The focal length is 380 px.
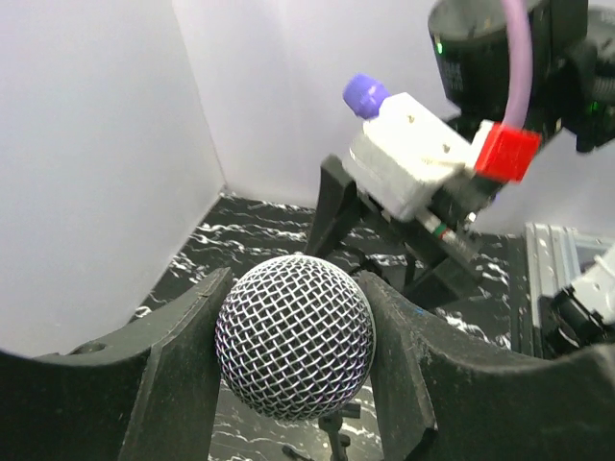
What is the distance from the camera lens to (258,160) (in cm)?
94.4

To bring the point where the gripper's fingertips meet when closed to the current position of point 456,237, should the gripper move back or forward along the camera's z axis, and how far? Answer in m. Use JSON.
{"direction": "forward", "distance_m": 0.050}

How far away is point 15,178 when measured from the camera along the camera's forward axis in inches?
20.60

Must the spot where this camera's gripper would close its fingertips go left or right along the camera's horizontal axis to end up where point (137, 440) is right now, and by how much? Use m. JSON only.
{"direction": "left", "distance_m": 0.025}

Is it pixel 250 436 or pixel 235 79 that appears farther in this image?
pixel 235 79

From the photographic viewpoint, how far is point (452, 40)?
0.621 feet

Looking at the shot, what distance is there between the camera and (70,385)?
1.61 inches

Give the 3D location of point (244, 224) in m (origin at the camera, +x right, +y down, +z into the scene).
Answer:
(-0.137, -0.023, 0.927)

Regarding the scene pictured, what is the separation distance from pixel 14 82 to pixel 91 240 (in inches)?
10.59

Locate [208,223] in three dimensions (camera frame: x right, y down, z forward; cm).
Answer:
(-23.2, -2.6, 94.6)

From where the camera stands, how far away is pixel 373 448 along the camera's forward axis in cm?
9.6

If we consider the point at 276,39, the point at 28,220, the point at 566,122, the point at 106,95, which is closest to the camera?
the point at 566,122

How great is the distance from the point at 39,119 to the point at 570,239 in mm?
986

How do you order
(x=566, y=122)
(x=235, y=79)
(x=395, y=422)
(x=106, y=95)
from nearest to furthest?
(x=395, y=422)
(x=566, y=122)
(x=106, y=95)
(x=235, y=79)

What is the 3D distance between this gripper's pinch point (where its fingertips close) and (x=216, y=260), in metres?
0.728

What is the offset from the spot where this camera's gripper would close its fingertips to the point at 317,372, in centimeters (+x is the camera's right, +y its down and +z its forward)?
(0.6, 1.9, -4.9)

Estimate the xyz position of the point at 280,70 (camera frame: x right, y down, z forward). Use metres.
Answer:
(-0.041, -0.327, 0.752)

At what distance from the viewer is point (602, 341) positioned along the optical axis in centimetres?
51.2

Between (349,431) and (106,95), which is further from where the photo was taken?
(106,95)

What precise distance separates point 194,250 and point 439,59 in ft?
2.502

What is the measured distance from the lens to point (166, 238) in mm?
850

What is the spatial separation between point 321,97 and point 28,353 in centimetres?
78.6

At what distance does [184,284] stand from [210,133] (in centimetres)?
38.0

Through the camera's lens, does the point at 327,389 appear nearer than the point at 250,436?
Yes

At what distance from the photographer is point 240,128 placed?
2.917 feet

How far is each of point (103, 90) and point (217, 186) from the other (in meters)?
0.416

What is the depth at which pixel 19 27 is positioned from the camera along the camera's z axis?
1.620ft
